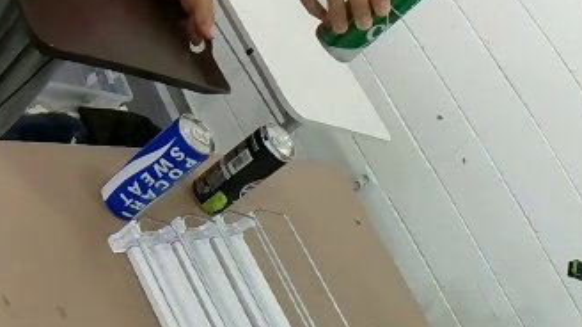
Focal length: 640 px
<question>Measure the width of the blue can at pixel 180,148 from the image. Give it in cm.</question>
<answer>5 centimeters</answer>
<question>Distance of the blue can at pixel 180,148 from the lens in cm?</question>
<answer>62 centimeters</answer>
